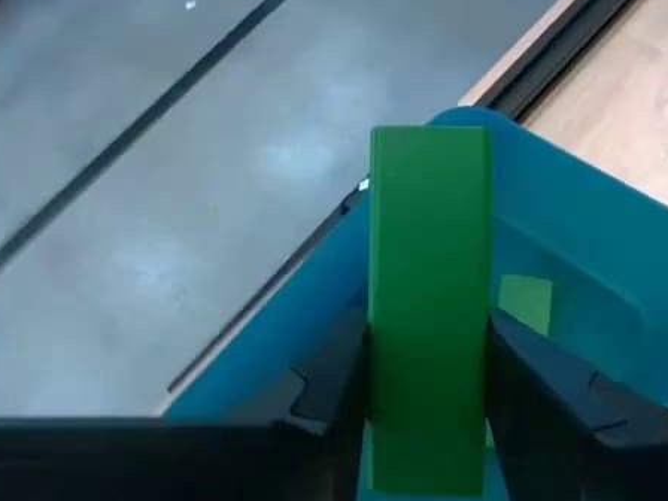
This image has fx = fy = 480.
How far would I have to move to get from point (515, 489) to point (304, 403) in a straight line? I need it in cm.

4.3 cm

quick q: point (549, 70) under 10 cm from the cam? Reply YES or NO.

NO

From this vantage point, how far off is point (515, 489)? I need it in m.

0.080 m

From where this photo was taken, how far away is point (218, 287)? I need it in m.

1.242 m

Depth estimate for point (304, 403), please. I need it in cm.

6.5 cm

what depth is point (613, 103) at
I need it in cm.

24.6 cm

